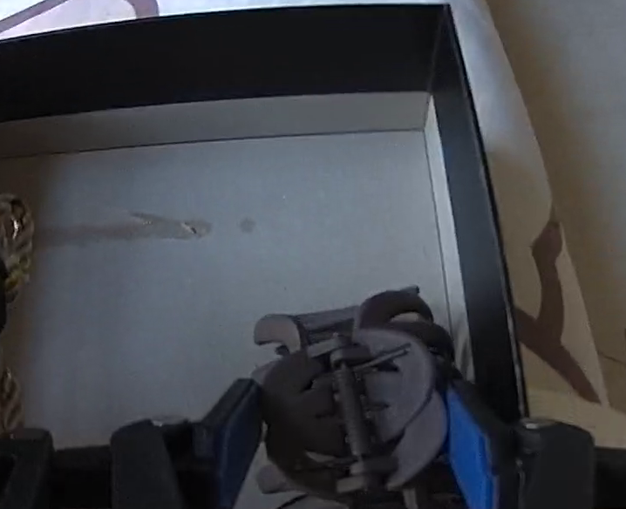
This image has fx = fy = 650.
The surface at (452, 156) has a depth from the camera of 20 cm.
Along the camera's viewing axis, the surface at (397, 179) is 24 cm out.
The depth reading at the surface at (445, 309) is 22 cm.
